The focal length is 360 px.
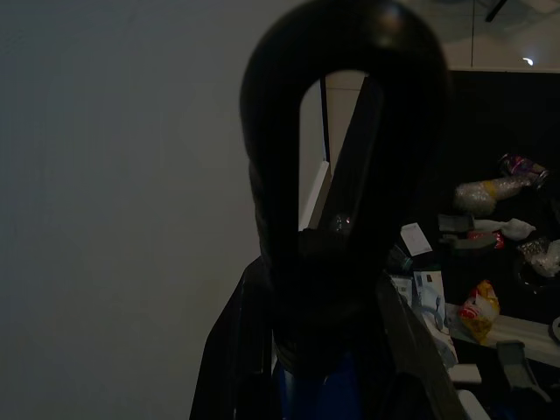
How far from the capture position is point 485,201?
2.496ft

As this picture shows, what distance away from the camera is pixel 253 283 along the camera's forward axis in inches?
3.10

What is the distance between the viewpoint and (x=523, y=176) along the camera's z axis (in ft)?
2.57

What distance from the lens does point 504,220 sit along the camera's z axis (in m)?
0.76

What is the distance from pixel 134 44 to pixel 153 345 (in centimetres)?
29.2

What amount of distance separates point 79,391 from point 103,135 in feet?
0.70

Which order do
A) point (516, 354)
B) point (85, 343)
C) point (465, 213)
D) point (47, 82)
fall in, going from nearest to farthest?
point (47, 82) → point (85, 343) → point (516, 354) → point (465, 213)

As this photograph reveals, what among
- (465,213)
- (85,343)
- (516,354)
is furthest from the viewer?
(465,213)

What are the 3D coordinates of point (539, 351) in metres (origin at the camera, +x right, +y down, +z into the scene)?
(0.451, 0.246, 0.615)

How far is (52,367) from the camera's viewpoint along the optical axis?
266mm

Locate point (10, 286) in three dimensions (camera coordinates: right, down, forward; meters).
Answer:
(-0.180, 0.049, 0.230)

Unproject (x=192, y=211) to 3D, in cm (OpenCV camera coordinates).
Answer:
(-10.3, 0.0, 40.2)

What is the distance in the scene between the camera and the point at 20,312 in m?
0.24

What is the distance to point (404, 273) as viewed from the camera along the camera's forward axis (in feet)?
2.43

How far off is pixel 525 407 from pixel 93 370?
0.65 meters

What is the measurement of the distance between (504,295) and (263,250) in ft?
2.51

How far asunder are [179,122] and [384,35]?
13.03 inches

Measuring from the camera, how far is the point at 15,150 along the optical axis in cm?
21.9

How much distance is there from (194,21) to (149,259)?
0.795ft

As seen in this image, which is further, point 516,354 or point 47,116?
point 516,354

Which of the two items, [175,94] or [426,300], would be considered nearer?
[175,94]

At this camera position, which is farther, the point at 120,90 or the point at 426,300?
the point at 426,300

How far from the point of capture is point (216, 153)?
0.43 metres
